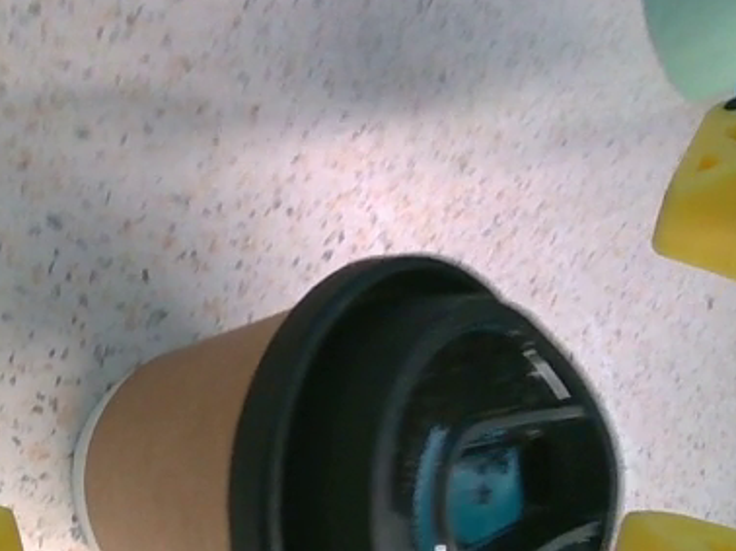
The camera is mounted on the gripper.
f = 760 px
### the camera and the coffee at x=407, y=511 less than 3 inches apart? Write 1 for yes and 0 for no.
0

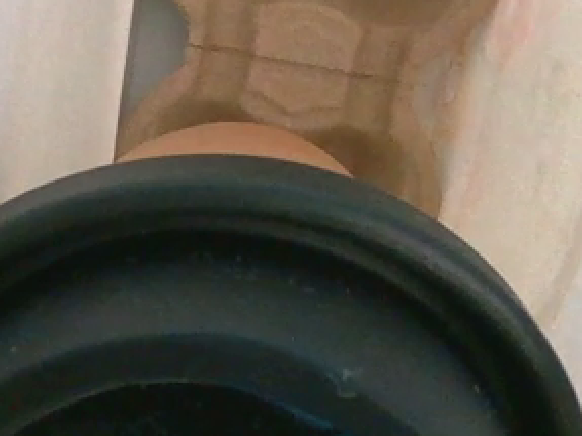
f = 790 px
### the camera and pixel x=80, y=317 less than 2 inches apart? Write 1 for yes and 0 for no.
0

